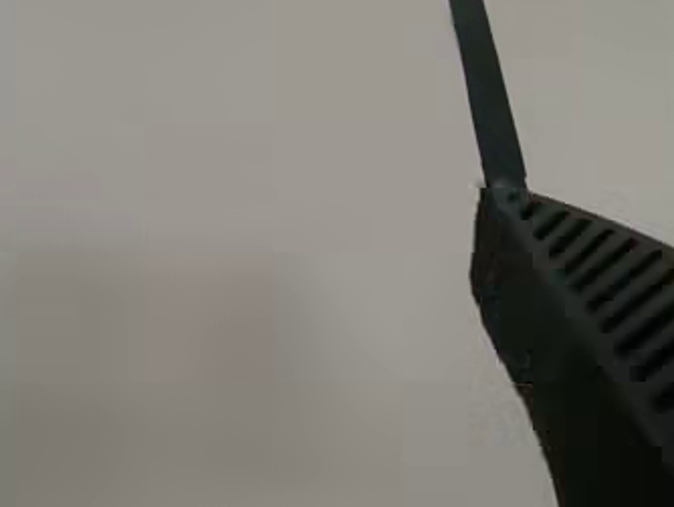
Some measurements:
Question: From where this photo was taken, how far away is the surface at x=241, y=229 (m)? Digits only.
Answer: 0.340

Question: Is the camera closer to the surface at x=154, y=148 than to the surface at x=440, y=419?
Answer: No

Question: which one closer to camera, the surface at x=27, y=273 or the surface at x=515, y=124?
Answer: surface at x=27, y=273

